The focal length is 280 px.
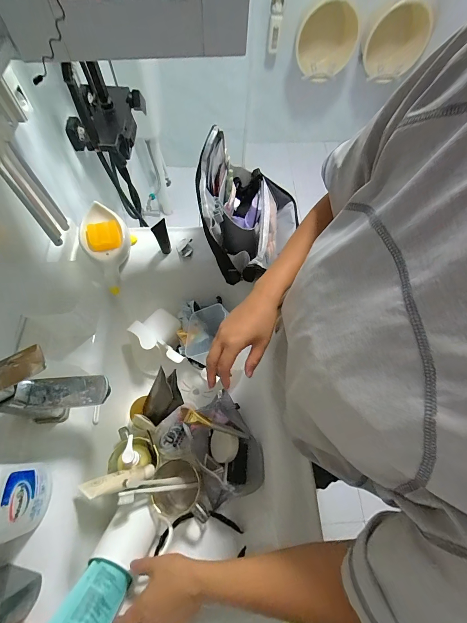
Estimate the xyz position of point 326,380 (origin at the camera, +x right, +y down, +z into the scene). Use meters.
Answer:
(0.083, 0.062, 0.255)

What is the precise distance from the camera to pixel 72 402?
0.395 m

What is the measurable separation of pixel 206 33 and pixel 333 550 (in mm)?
667

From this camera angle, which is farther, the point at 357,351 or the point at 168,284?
the point at 168,284

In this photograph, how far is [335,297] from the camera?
0.859 ft

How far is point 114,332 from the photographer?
620 millimetres

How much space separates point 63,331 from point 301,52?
187.2 cm

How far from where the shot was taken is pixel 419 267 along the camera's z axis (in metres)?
0.197

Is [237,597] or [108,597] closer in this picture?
[237,597]

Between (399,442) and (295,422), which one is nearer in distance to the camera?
(399,442)

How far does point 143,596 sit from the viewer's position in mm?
353

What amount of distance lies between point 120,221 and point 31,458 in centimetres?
48.1

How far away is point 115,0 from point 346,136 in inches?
97.21

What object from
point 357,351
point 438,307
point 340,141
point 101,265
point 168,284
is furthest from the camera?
point 340,141

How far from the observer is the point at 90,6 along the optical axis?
1.089 feet

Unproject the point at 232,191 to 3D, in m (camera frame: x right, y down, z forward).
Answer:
(-0.001, -0.243, 0.577)

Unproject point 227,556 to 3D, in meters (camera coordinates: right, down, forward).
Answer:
(-0.010, 0.411, 0.477)

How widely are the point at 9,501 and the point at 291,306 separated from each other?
42.6 centimetres

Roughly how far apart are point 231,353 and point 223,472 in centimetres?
31.1

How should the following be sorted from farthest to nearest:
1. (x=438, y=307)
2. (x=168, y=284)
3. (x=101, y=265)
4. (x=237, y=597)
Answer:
1. (x=168, y=284)
2. (x=101, y=265)
3. (x=237, y=597)
4. (x=438, y=307)

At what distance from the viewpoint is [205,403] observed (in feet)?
2.042

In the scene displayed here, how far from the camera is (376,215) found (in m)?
0.230

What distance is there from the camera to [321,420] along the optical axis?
0.272 m
